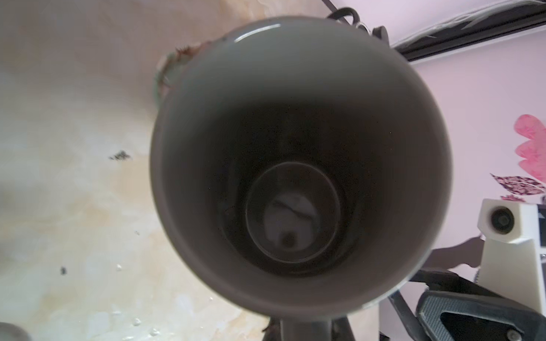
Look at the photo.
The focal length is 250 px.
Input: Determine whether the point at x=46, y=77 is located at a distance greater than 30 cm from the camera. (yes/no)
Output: No.
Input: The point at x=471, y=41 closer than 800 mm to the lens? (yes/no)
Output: Yes.
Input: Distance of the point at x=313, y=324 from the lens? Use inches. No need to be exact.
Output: Roughly 3 in from the viewpoint.
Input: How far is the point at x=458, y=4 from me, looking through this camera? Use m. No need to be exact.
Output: Its depth is about 0.51 m.
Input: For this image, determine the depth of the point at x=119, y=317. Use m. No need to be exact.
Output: About 0.21 m.
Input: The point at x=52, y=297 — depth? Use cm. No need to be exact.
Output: It's roughly 18 cm from the lens.
